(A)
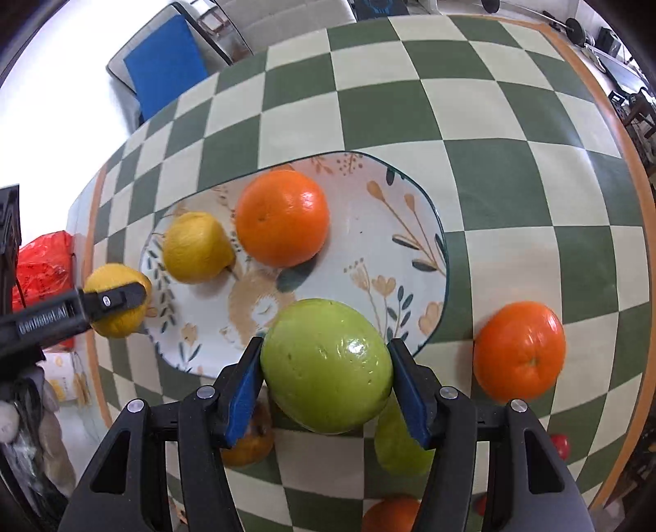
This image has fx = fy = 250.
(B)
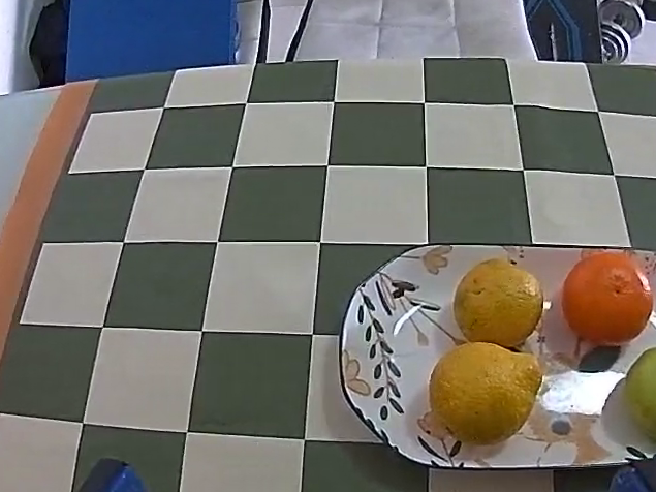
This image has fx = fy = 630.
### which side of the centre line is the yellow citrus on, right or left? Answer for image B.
right

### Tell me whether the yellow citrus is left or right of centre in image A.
left

